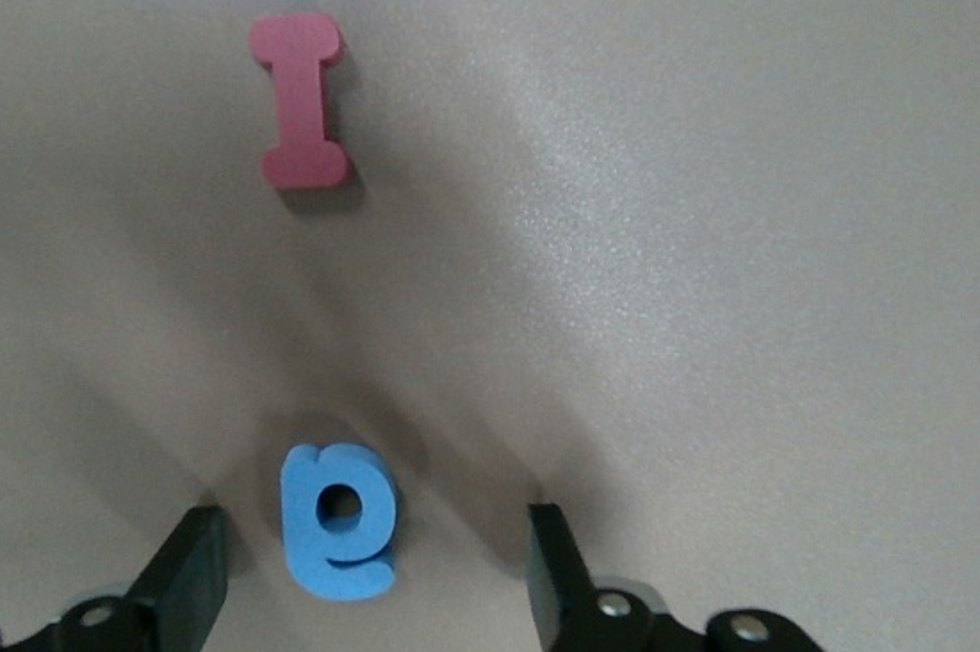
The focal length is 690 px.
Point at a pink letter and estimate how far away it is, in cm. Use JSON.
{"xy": [296, 47], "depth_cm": 12.7}
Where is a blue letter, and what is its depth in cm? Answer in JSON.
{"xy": [339, 556], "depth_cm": 14.2}
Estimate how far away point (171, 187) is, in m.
0.14
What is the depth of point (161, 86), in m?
0.14
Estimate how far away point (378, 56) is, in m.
0.14
